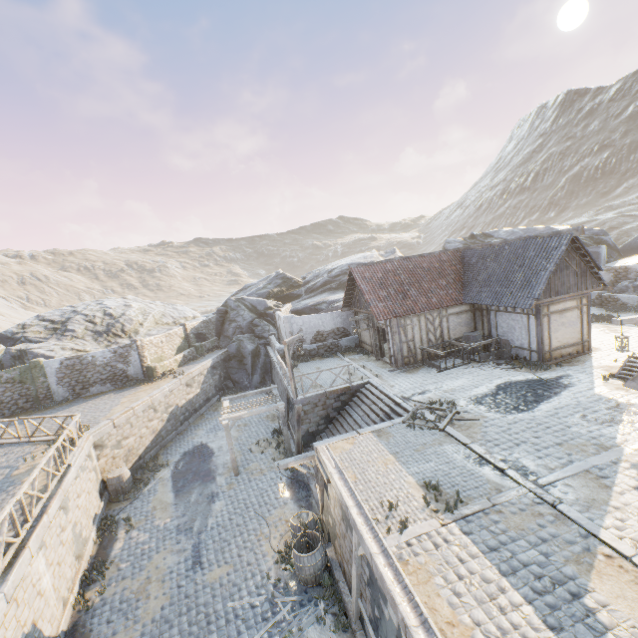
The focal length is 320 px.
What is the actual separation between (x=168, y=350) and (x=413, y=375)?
20424 mm

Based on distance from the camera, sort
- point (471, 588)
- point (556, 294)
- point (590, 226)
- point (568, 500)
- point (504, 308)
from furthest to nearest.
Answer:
1. point (590, 226)
2. point (504, 308)
3. point (556, 294)
4. point (568, 500)
5. point (471, 588)

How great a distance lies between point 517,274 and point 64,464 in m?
21.5

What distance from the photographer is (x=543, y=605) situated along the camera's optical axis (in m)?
5.38

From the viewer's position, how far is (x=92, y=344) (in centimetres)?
2744

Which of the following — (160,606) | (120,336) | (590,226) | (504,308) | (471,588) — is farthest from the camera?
(590,226)

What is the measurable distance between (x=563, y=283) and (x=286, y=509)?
16.0 meters

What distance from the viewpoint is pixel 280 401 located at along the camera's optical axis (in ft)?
54.5

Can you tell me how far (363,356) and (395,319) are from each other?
15.6 feet

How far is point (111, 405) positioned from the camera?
19.6 meters

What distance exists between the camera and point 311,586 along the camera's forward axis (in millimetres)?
9719

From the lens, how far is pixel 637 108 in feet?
253

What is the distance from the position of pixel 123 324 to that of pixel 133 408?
15.3 meters

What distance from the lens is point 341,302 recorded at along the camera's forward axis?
2814cm

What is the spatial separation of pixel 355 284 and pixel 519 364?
10.1 meters

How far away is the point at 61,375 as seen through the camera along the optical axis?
2183 centimetres

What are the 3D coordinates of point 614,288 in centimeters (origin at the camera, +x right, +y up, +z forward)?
(2154, 222, 2325)

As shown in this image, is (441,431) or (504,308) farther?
(504,308)

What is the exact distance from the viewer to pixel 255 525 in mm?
12516

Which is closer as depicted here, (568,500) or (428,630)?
(428,630)

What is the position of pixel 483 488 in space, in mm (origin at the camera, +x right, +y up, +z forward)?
(4230, -4358, 8180)

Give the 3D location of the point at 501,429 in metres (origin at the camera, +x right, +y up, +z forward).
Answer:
(6.07, -3.65, 10.58)

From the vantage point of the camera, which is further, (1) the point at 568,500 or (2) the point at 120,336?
(2) the point at 120,336
